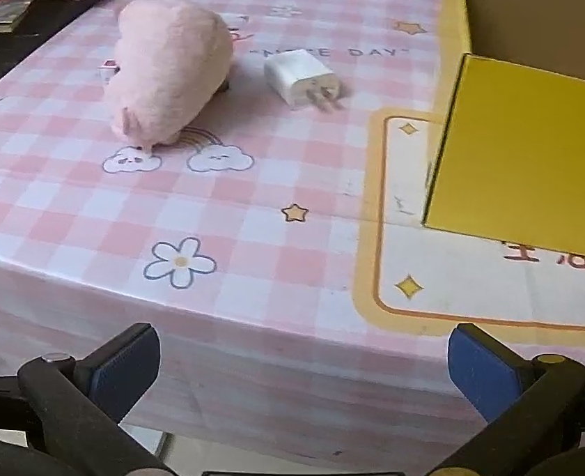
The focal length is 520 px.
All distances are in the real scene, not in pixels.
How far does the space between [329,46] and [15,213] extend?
1.114 feet

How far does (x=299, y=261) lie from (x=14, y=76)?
0.370 m

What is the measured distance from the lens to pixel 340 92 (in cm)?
43.6

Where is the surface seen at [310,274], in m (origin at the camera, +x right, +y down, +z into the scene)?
(0.010, 0.021, 0.296)

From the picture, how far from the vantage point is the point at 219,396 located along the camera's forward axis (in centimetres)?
32.7

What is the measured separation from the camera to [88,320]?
30.4cm

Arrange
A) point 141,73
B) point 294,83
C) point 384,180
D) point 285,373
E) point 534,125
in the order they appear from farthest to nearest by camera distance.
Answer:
point 294,83, point 384,180, point 141,73, point 285,373, point 534,125

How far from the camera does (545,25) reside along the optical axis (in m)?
0.400

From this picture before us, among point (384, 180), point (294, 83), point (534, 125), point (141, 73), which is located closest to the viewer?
point (534, 125)

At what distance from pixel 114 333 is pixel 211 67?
0.189m

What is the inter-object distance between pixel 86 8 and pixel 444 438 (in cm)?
60.6

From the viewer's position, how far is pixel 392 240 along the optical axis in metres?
0.315

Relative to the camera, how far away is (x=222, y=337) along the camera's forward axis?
0.281 m

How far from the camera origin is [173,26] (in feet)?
1.024

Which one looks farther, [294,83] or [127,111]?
[294,83]

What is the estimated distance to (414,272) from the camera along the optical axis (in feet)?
0.976

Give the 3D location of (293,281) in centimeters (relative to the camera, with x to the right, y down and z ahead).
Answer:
(0.1, 2.4, 29.2)

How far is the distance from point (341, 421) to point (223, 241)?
0.136 metres

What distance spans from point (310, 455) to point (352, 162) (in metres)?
0.219

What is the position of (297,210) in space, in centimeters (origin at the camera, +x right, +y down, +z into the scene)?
(0.3, -1.8, 33.2)

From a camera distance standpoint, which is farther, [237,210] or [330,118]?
[330,118]

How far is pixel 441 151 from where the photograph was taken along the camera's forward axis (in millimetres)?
282

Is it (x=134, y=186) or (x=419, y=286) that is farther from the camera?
(x=134, y=186)
